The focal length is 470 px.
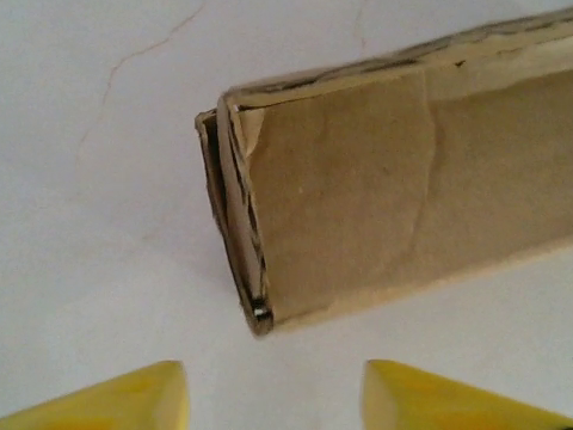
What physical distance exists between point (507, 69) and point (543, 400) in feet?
0.673

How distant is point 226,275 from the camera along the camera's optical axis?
0.844 feet

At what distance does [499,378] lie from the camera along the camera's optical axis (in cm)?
24.9

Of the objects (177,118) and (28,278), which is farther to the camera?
(177,118)

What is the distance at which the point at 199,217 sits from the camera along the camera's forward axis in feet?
0.870

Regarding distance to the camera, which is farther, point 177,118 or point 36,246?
point 177,118

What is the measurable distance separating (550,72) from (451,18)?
221 mm

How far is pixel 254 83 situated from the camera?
0.289 meters

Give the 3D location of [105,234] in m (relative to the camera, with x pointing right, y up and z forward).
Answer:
(-0.102, -0.011, 0.261)

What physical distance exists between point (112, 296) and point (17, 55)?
6.66 inches

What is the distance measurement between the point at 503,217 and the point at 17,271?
0.810 feet

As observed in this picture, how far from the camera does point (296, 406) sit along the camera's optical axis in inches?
9.48

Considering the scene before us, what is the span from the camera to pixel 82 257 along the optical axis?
0.842ft

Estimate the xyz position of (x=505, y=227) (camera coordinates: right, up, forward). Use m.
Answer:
(0.051, -0.003, 0.111)

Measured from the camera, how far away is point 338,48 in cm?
29.8

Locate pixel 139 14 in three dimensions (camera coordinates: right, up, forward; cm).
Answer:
(-9.6, 13.1, 30.0)

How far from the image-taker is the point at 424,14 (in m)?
0.308

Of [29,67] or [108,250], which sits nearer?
[108,250]

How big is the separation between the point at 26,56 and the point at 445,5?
0.273 m

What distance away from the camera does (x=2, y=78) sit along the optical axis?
28.4 cm
